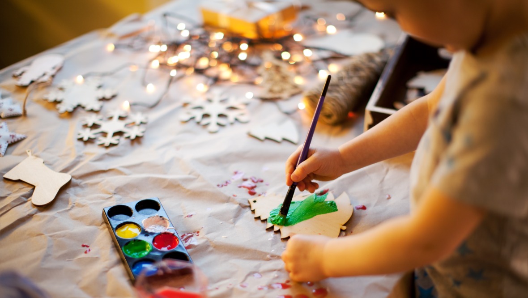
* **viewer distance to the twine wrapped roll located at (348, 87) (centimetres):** 78.5
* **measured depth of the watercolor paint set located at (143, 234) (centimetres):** 61.0
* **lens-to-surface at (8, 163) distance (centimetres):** 69.7
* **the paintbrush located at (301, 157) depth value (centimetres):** 64.7
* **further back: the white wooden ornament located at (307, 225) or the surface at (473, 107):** white wooden ornament located at (307, 225)
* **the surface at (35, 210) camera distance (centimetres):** 64.3
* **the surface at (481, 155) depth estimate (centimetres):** 46.4
